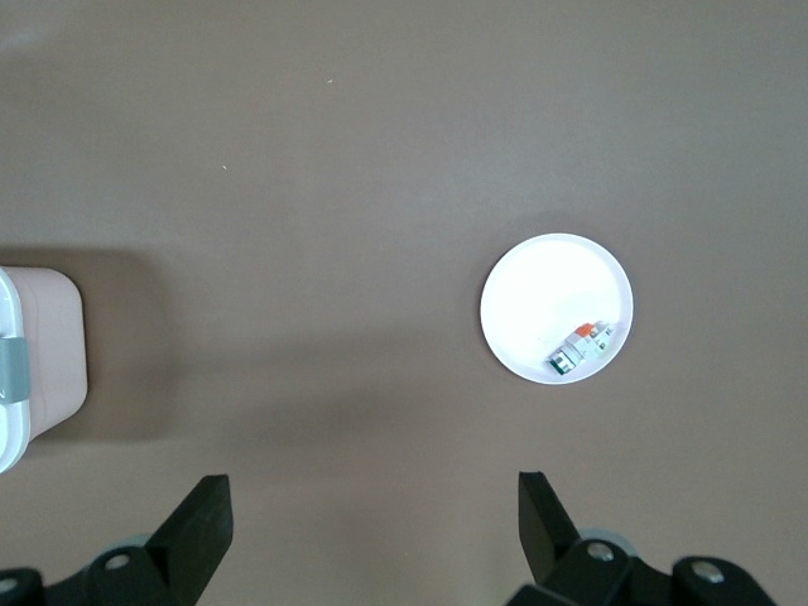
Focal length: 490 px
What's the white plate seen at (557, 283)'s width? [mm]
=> Around 184 mm, I'd say.
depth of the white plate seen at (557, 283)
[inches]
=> About 23.6 in.
